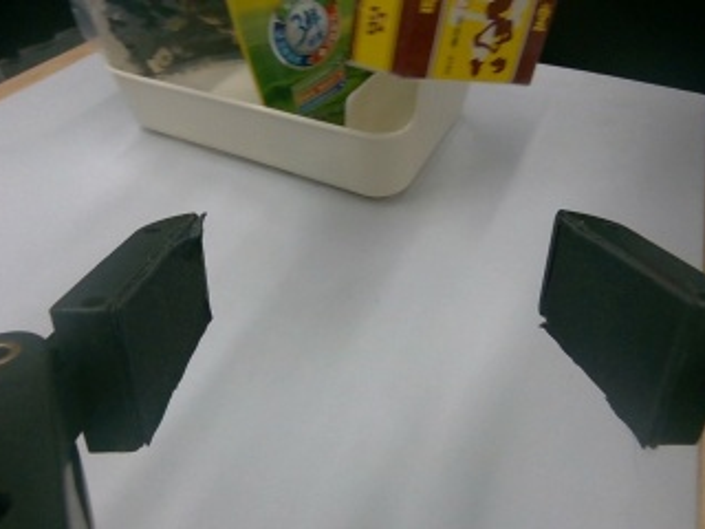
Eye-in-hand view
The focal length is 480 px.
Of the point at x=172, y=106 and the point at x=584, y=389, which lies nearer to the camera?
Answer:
point at x=584, y=389
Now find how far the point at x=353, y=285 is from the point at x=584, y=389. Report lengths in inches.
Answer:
4.5
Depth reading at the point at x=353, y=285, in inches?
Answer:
9.6
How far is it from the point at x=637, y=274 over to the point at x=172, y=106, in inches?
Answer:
11.5
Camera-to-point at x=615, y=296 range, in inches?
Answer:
3.4
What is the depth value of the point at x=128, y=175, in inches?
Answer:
12.2
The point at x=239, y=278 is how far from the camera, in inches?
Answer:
9.7
